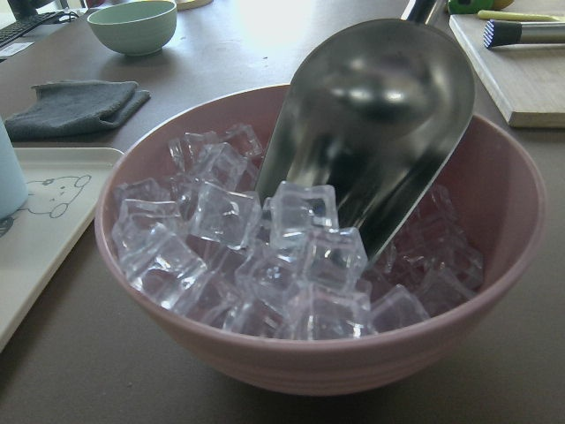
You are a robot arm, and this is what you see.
please estimate depth for the point at (x=496, y=30)
A. 19.3 inches
B. 29.5 inches
A
Can you estimate how far the point at (x=415, y=291) is from the point at (x=137, y=367)?
A. 9.7 inches
B. 6.1 inches
B
Calculate the distance from the point at (x=227, y=281) to the point at (x=489, y=142).
A. 11.9 inches
B. 6.1 inches
B
I need to know: is the point at (x=18, y=49) over 78 inches from the camera?
A. No
B. Yes
A
Need to know the nearer one: the point at (x=415, y=291) or the point at (x=227, y=281).
A. the point at (x=227, y=281)
B. the point at (x=415, y=291)
A
Find out if the point at (x=489, y=142) is farther than 4 inches from the camera
A. No
B. Yes
B
Can you tell how far the point at (x=137, y=367) is from the camera?
A. 9.0 inches
B. 5.1 inches
C. 1.7 inches
D. 2.9 inches
A
Give me the depth of the point at (x=172, y=303).
A. 10.6 inches
B. 6.0 inches
B
